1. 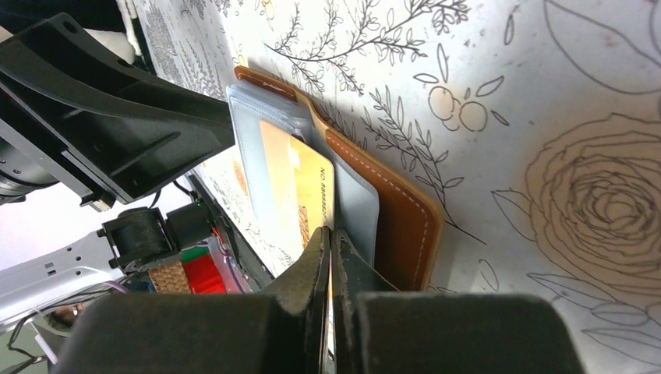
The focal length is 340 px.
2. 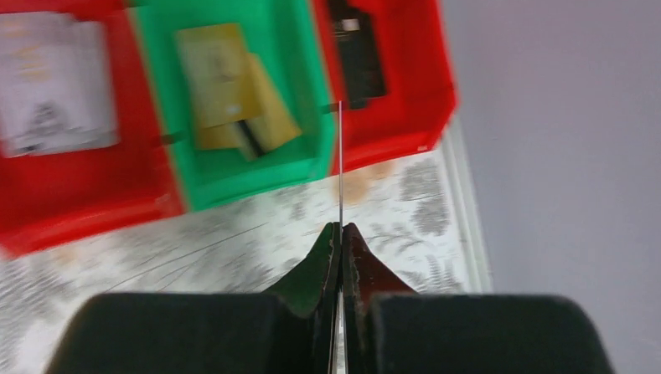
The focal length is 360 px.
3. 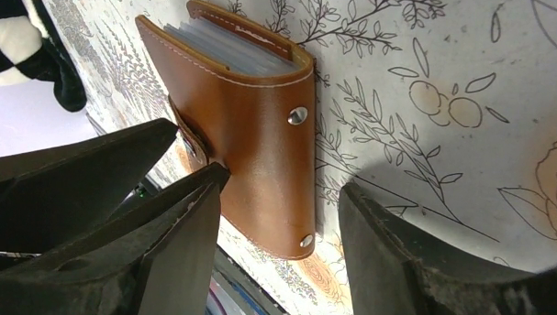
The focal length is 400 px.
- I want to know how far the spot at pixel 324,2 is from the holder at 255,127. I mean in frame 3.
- 4.4 centimetres.
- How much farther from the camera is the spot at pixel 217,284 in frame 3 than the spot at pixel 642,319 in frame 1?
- 47.1 centimetres.
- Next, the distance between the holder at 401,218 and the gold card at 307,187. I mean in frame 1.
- 4.7 centimetres.
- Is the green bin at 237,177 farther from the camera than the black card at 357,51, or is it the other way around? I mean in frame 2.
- The black card.
